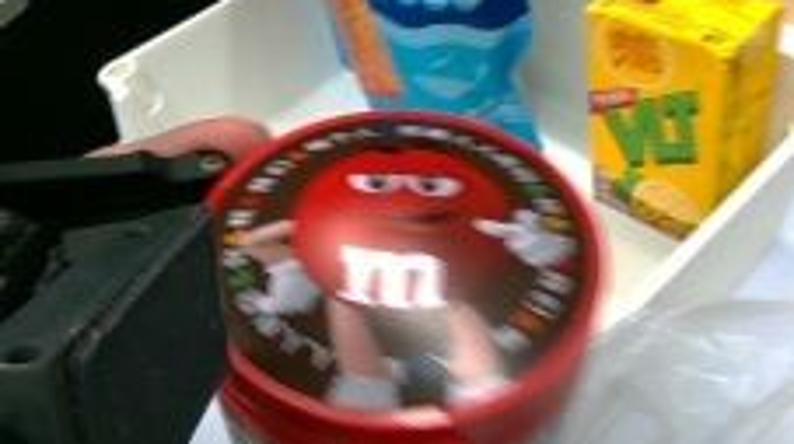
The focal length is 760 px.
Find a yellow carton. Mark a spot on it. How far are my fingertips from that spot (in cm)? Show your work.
Where the fingertips would meet: pixel (520, 260), depth ≈ 11.2 cm
Yellow carton: pixel (680, 33), depth ≈ 27.4 cm
Ahead = object depth - fingertip depth = 27.4 - 11.2 = 16.2 cm
Right of the fingertips ≈ 7.0 cm
Down from the fingertips ≈ -7.3 cm
Straight-line distance = √(ahead² + right² + down²) = √(16.2² + 7.0² + (-7.3)²) = 19.1 cm
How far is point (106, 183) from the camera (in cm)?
17.7
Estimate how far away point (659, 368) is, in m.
0.211
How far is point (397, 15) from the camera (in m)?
0.355
